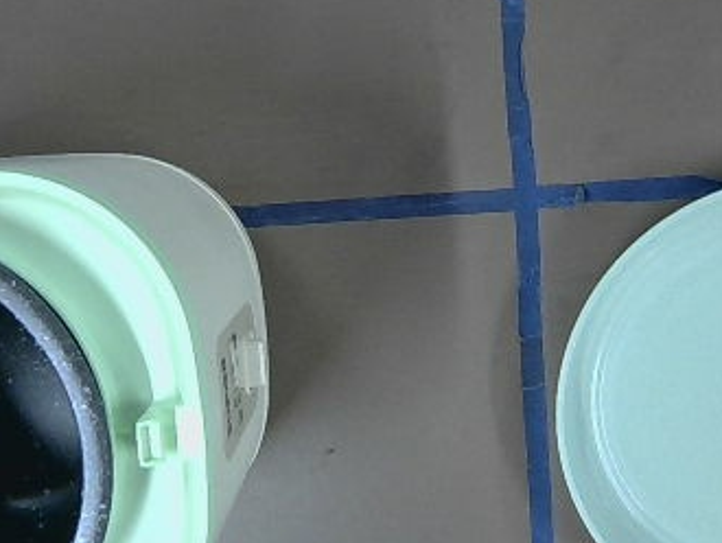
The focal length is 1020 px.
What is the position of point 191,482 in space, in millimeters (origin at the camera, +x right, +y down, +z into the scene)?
(-48, 60, 297)

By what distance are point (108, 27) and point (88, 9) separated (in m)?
0.011

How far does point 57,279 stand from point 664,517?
0.293m

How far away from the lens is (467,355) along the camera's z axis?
0.454 m

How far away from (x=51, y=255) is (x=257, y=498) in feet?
0.746

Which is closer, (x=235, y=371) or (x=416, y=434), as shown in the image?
(x=235, y=371)

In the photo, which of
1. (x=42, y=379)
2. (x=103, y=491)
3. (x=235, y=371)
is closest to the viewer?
(x=103, y=491)

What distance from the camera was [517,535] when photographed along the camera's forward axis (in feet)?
1.531

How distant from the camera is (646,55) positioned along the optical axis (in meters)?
0.424

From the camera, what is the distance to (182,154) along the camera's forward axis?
17.70 inches

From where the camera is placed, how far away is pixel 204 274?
337 millimetres

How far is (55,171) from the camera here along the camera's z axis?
31.9cm

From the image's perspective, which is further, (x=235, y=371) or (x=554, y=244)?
(x=554, y=244)

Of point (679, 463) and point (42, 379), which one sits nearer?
point (42, 379)

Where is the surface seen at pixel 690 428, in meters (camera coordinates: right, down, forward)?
(0.142, 0.068, 0.441)

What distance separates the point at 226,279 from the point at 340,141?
0.339 ft

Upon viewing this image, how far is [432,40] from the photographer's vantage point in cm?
43.1

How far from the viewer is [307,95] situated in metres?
0.440

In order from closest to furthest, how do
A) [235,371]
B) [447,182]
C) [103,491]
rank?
1. [103,491]
2. [235,371]
3. [447,182]

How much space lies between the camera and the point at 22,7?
44.5 cm

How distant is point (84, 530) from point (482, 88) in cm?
24.5

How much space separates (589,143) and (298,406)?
0.174m

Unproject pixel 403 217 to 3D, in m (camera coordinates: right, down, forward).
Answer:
(0.019, -0.024, 0.446)
